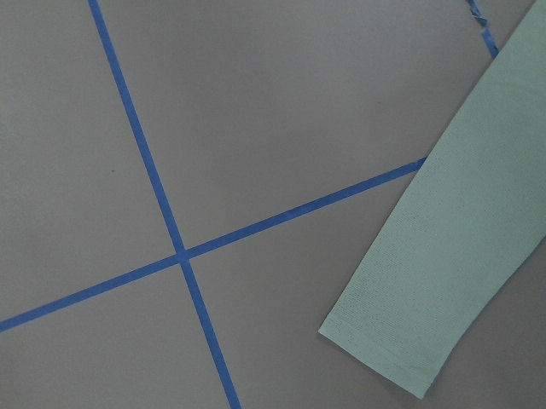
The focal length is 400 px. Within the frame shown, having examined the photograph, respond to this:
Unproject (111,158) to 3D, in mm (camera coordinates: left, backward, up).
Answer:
(174, -427, 53)

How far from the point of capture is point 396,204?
1.374 ft

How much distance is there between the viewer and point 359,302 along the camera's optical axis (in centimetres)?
40.4

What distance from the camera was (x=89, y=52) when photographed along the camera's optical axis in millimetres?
443

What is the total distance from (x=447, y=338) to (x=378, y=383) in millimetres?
83

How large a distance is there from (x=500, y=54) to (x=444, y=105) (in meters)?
0.09

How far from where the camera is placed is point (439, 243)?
0.41 meters

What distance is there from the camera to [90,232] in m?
0.42

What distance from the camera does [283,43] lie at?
17.45 inches

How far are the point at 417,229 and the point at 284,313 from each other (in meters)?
0.16

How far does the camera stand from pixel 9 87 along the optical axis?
43.8 cm

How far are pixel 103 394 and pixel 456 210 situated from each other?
0.41m

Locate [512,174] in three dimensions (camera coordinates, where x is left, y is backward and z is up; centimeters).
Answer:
(-25.4, -42.1, 3.5)

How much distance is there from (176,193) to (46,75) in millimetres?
200

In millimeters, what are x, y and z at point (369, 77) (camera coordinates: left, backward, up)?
(-106, -437, 143)

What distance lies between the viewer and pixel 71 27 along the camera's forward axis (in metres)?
0.45

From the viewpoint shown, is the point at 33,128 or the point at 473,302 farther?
the point at 33,128

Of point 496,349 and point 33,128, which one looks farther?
point 33,128

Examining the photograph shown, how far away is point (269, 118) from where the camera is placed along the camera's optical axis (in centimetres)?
43.2

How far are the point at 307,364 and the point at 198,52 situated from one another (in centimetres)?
35.4

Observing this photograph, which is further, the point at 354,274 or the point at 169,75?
the point at 169,75
